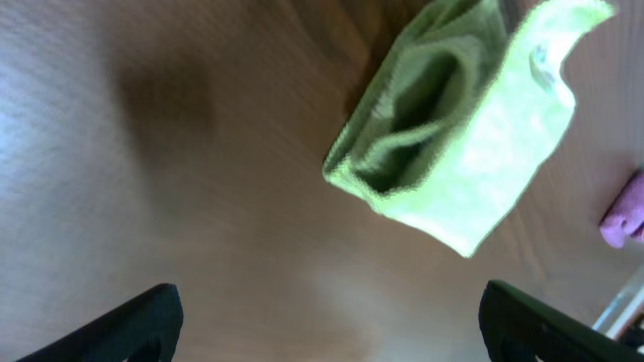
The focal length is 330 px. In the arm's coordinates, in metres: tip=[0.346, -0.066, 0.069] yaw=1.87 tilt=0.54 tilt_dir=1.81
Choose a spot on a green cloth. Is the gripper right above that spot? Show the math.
Green cloth: pixel (457, 125)
Where the gripper would land: (235, 183)
Error right in the image ≈ 0.075 m
Error up in the image ≈ 0.034 m
Image right, in the arm's axes = (cos(yaw), sin(yaw)) = (cos(1.87), sin(1.87)) = (-0.295, 0.956)
Image up, in the arm's axes = (-sin(yaw), cos(yaw)) = (-0.956, -0.295)
Move = error right × image right + error up × image up = 0.075 × (-0.295, 0.956) + 0.034 × (-0.956, -0.295) = (-0.055, 0.062) m
Goal = tip + move = (0.346, -0.066) + (-0.055, 0.062) = (0.291, -0.004) m
Distance to move = √((-0.055)² + 0.062²) = 0.083 m
Lined up (within 0.02 m)? 0.083 ≥ 0.02, so no
